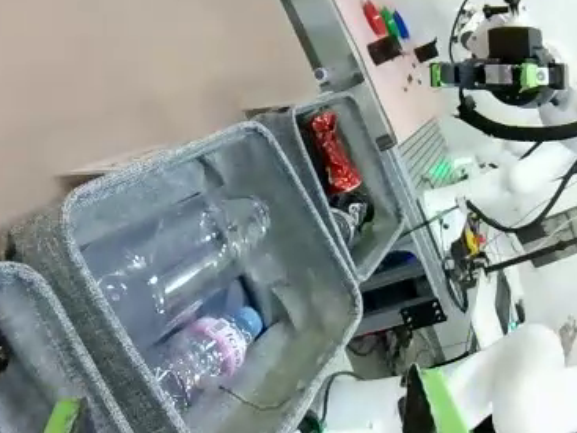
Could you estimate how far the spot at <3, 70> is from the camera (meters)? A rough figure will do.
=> 0.41 m from the camera.
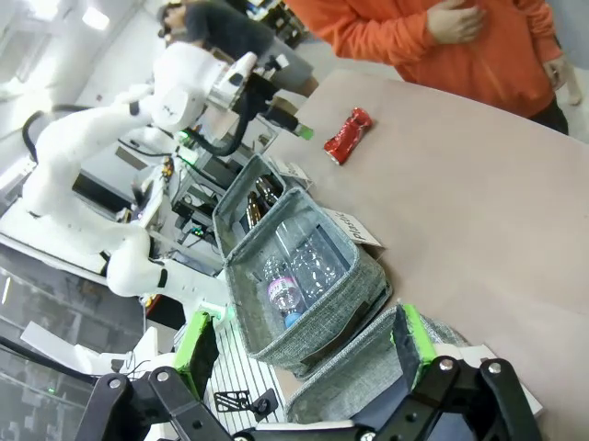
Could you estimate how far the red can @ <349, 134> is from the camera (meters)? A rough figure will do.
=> 0.69 m from the camera.
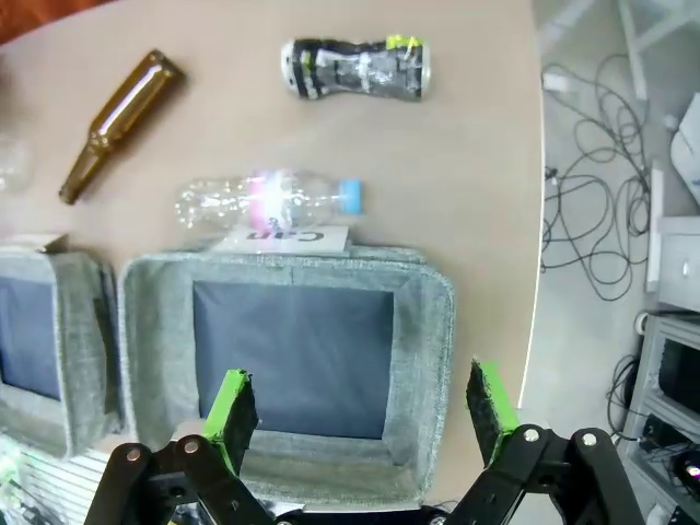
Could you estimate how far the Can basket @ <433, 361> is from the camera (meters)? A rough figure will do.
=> 0.33 m from the camera.
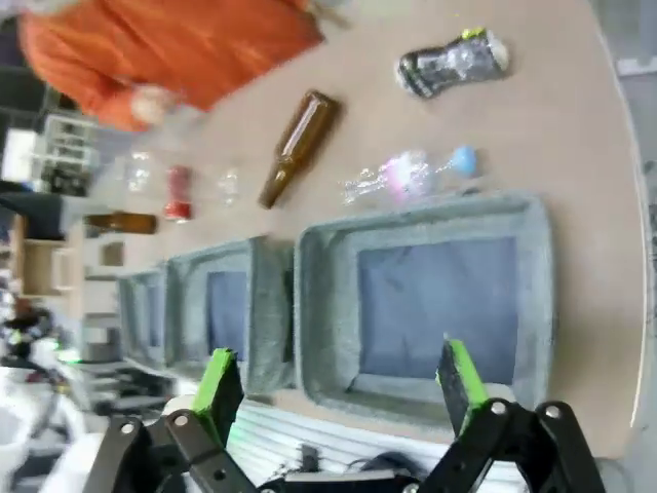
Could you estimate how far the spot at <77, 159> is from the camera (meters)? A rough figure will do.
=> 4.50 m from the camera.
